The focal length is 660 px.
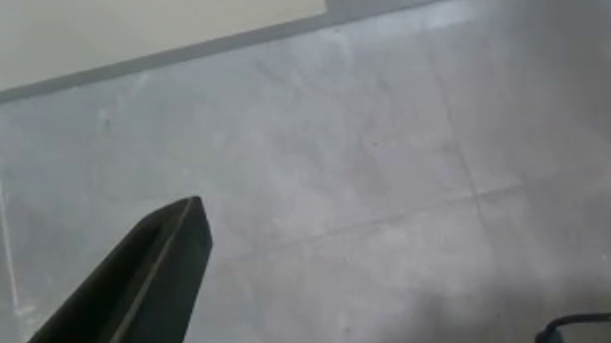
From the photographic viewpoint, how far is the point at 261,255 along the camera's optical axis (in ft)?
2.54

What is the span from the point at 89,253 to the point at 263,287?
0.21 metres

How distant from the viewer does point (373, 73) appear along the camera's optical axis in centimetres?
82.9

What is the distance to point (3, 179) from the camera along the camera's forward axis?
2.707ft

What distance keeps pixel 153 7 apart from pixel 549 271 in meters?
0.51

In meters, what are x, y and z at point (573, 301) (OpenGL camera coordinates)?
(0.310, -0.150, -0.712)

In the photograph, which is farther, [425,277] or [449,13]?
[449,13]

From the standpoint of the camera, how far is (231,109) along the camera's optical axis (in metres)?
0.83

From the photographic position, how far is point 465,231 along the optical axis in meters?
0.76

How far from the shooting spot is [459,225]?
2.487 ft

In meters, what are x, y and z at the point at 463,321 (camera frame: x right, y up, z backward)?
(0.180, -0.173, -0.721)

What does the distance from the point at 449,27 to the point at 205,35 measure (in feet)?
1.02

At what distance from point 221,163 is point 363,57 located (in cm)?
22.0

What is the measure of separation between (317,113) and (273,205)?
12.7 cm

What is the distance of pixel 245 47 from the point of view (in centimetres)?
85.5

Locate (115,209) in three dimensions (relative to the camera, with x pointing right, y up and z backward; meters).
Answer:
(-0.223, -0.048, -0.806)

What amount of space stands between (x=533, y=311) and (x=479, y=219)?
0.13 meters

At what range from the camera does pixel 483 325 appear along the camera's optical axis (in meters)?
0.72

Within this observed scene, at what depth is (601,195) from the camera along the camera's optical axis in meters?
0.75
